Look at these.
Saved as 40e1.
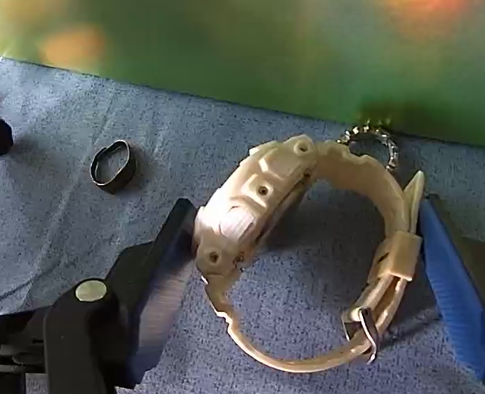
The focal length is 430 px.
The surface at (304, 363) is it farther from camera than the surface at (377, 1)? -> yes
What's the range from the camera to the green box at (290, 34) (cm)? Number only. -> 11.5
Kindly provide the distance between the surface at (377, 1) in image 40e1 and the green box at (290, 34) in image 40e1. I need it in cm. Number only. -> 3.0
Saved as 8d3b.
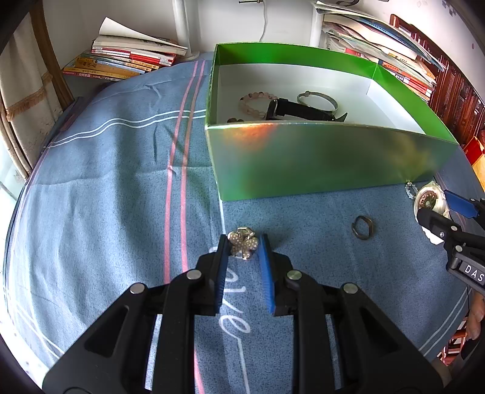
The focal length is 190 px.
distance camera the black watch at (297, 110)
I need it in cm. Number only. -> 18.9
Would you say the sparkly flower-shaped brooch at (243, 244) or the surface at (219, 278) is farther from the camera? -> sparkly flower-shaped brooch at (243, 244)
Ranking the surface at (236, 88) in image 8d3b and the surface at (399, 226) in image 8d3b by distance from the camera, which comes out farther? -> surface at (236, 88) in image 8d3b
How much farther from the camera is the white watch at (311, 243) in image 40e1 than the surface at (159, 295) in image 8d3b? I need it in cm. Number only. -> 7.1
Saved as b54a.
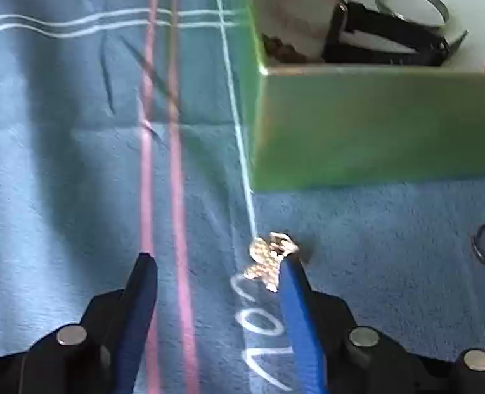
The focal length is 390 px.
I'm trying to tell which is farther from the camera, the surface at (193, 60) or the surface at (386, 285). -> surface at (193, 60)
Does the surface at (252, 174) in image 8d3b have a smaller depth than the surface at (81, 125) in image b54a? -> yes
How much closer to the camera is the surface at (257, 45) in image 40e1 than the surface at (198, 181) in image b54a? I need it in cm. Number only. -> 5.0
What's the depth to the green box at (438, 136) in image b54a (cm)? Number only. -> 14.2
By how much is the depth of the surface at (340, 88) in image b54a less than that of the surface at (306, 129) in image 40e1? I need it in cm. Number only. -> 4.2
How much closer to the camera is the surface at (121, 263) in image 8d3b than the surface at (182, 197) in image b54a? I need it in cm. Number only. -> 5.2
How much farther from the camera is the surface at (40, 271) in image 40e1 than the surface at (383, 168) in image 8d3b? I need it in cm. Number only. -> 3.1
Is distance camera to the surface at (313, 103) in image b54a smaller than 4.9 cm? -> no
